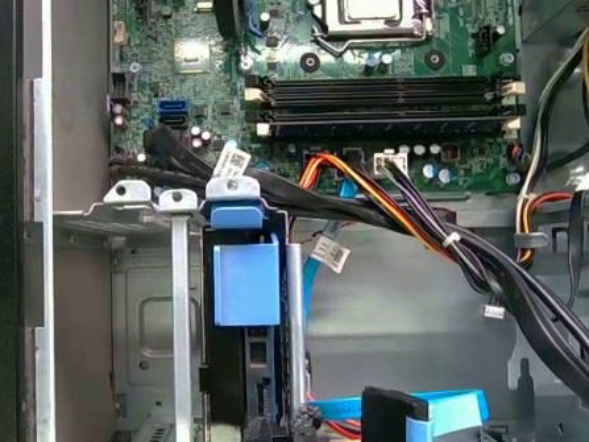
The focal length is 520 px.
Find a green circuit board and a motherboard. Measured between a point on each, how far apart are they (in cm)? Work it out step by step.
Green circuit board: pixel (166, 54), depth ≈ 31.2 cm
Motherboard: pixel (290, 37), depth ≈ 31.2 cm
Gap across the image ≈ 7.5 cm
Depth gap = 31.2 - 31.2 = 0.0 cm
Distance = √(gap across the image² + depth gap²) = √(7.5² + 0.0²) = 7.5 cm
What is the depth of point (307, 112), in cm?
30.7
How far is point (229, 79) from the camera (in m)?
0.311
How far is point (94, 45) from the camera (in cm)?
28.0
